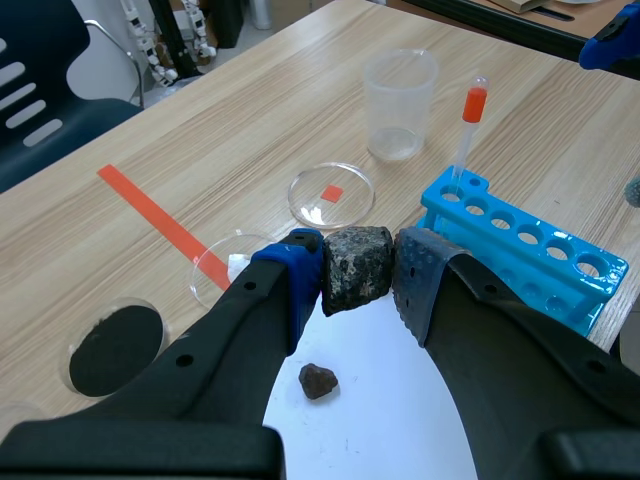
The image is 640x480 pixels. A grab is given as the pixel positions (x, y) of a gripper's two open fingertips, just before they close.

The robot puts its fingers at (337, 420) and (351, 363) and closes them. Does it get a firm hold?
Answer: No

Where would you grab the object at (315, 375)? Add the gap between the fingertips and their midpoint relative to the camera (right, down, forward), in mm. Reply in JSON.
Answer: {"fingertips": [[311, 415], [324, 358]], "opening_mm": 44, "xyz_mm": [-4, 107, 302]}

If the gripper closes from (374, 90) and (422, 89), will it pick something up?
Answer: No

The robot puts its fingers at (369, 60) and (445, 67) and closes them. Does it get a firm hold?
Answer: No

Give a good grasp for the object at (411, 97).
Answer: [[355, 90], [442, 94]]

